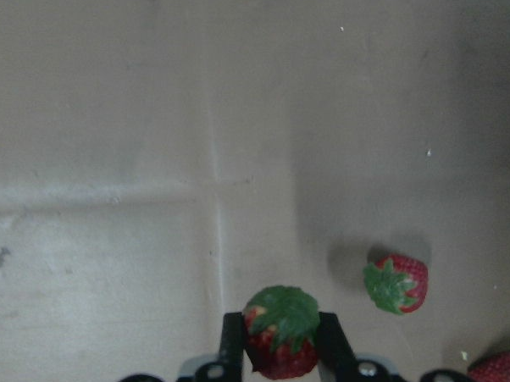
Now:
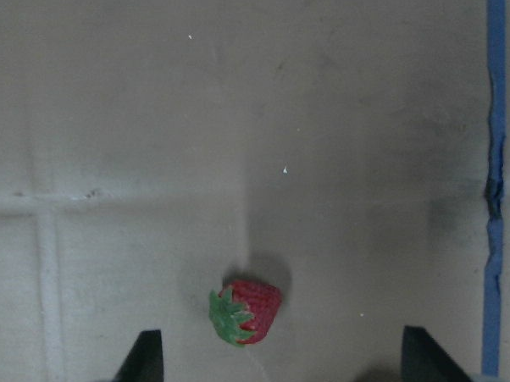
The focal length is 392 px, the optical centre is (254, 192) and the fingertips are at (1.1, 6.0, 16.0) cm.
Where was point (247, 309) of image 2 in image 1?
[410, 278]
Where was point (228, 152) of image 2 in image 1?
[376, 137]
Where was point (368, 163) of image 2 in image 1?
[505, 145]
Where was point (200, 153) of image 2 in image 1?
[350, 138]
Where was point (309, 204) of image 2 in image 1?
[450, 184]
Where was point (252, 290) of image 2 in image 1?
[409, 262]
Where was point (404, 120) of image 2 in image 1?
out of view
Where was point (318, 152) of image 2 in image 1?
[460, 135]
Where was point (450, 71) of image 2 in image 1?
out of view
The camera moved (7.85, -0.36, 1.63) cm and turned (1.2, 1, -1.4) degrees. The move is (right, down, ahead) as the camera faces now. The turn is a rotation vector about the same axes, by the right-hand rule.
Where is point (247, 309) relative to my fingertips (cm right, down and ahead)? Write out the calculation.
Match in image 1: (410, 278)
Lens distortion: small
With the camera's turn undone = (410, 278) rotated by (-1.2, -1, 1.4) degrees = (401, 290)
Parallax in x = 401 − 247 = 154 px
Pixels from centre = 401 − 254 = 147 px
Depth = (focal length × move right − pixels from centre × move ahead) ÷ parallax = (392 × 7.85 − 147 × 1.63) ÷ 154 = (3077.2 − 239.61) ÷ 154 = 2837.59 ÷ 154 = 18.4 cm
Right of the camera = (x − centre x) × depth ÷ focal length = (247 − 254) × 18.4 ÷ 392 = -0.3 cm
Down from the camera = (y − centre y) × depth ÷ focal length = (309 − 192) × 18.4 ÷ 392 = 5.5 cm
Offset = (right, down, depth) − fingertips = (-0.3, 5.5, 18.4) − (1.1, 6.0, 16.0) = (-1.4, -0.5, 2.4) cm
Would closing now pinch that exact spot? no
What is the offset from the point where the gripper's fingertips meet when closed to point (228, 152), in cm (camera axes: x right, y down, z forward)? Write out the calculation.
Match in image 1: (376, 137)
Lens distortion: small
With the camera's turn undone = (376, 137) rotated by (-1.2, -1, 1.4) degrees = (369, 149)
Parallax in x = 369 − 228 = 141 px
Pixels from centre = 369 − 254 = 115 px
Depth = (focal length × move right − pixels from centre × move ahead) ÷ parallax = (392 × 7.85 − 115 × 1.63) ÷ 141 = (3077.2 − 187.45) ÷ 141 = 2889.75 ÷ 141 = 20.5 cm
Right of the camera = (x − centre x) × depth ÷ focal length = (228 − 254) × 20.5 ÷ 392 = -1.4 cm
Down from the camera = (y − centre y) × depth ÷ focal length = (152 − 192) × 20.5 ÷ 392 = -2.1 cm
Offset = (right, down, depth) − fingertips = (-1.4, -2.1, 20.5) − (1.1, 6.0, 16.0) = (-2.5, -8.1, 4.5) cm
Would closing now pinch that exact spot? no
